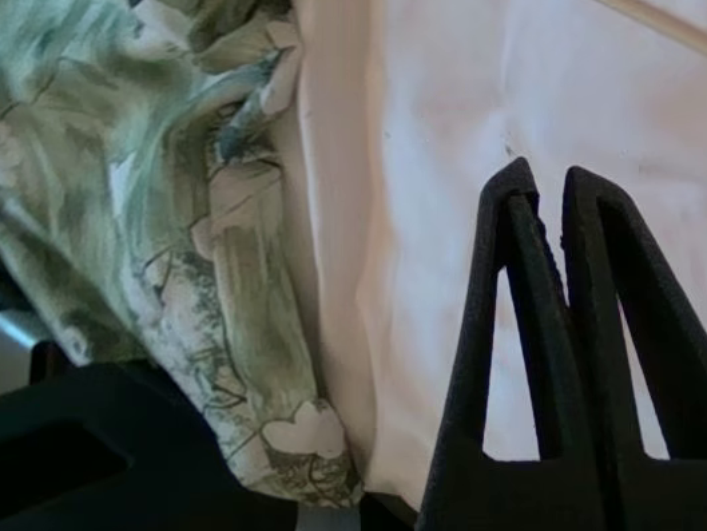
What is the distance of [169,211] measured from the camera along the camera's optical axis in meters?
0.356

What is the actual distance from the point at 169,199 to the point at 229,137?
41 millimetres

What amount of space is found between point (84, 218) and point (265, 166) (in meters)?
0.147

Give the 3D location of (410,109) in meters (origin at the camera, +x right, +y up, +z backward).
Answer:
(0.019, 0.051, -0.281)

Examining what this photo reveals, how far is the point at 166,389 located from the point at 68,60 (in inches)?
9.40

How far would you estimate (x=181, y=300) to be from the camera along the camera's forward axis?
1.239ft

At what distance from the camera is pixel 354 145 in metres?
0.308

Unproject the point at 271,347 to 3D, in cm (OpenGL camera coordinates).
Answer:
(-3.1, -3.2, -35.9)

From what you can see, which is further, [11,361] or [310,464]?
[11,361]

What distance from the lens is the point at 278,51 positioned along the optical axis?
295 millimetres

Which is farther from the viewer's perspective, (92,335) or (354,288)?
(92,335)

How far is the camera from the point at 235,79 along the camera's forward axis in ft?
1.066

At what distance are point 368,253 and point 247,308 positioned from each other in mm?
56

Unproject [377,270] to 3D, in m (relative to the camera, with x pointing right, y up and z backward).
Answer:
(0.010, -0.002, -0.333)

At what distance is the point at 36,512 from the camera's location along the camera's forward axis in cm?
46.1

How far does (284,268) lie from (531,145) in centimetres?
14.4

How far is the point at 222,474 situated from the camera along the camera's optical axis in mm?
505

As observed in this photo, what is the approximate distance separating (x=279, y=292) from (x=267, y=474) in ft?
0.286

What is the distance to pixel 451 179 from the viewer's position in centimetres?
28.3

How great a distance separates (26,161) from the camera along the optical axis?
46.6 cm

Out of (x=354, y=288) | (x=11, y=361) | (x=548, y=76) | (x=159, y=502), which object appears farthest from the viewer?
(x=11, y=361)

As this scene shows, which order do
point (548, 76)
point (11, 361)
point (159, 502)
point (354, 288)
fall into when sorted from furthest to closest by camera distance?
point (11, 361) → point (159, 502) → point (354, 288) → point (548, 76)

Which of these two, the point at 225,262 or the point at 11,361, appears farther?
the point at 11,361
